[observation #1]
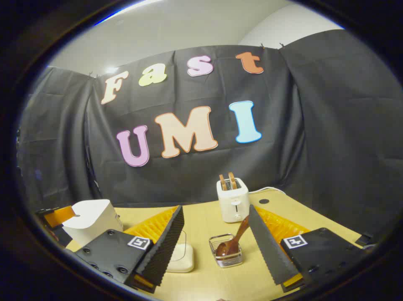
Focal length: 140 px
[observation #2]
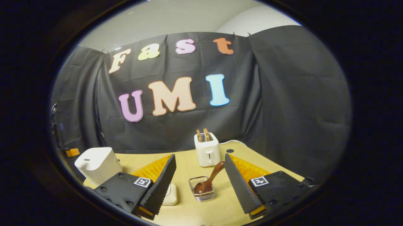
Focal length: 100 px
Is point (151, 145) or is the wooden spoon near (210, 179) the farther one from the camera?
point (151, 145)
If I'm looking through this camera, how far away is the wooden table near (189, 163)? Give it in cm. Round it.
58
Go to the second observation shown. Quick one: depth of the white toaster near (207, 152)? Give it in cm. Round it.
50
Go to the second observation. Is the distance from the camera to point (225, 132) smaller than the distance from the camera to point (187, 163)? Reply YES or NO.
NO
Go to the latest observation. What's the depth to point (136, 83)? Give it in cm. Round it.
76
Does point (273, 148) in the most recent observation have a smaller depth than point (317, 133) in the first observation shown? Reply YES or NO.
NO
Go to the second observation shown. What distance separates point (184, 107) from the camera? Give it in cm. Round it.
87
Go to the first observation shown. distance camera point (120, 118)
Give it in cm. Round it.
90
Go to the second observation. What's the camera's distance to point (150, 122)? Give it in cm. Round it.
83
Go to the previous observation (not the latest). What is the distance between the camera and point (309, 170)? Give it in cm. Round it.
79
